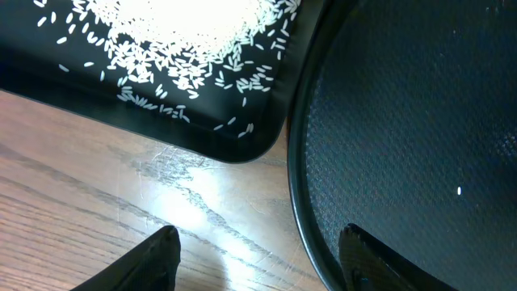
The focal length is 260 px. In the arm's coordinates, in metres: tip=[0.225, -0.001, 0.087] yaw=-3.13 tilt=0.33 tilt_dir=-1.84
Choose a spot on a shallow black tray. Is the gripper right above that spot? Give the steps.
Shallow black tray: at (234, 149)
Spot straight below the gripper: (245, 172)
Offset right in the picture ~ -0.008 m
Offset up in the picture ~ 0.020 m
Picture right, in the arm's axes = (cos(yaw), sin(yaw)) = (cos(-3.13), sin(-3.13)) = (-1.000, -0.012)
Picture up, in the arm's axes = (-sin(yaw), cos(yaw)) = (0.012, -1.000)
Move = offset right * picture right + offset up * picture up = -0.008 * (-1.000, -0.012) + 0.020 * (0.012, -1.000) = (0.008, -0.020) m
New position = tip + move = (0.225, -0.001) + (0.008, -0.020) = (0.233, -0.021) m
Length of the move = sqrt(0.008**2 + (-0.020)**2) = 0.022 m
Lined up (within 0.02 m)? 0.022 >= 0.02, so no
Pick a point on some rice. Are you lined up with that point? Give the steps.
Rice: at (178, 32)
Spot straight below the gripper: (245, 172)
Offset right in the picture ~ -0.042 m
Offset up in the picture ~ 0.093 m
Picture right, in the arm's axes = (cos(yaw), sin(yaw)) = (cos(-3.13), sin(-3.13)) = (-1.000, -0.012)
Picture up, in the arm's axes = (-sin(yaw), cos(yaw)) = (0.012, -1.000)
Move = offset right * picture right + offset up * picture up = -0.042 * (-1.000, -0.012) + 0.093 * (0.012, -1.000) = (0.043, -0.092) m
New position = tip + move = (0.225, -0.001) + (0.043, -0.092) = (0.268, -0.093) m
Length of the move = sqrt(0.043**2 + (-0.092)**2) = 0.102 m
Lined up (within 0.02 m)? 0.102 >= 0.02, so no
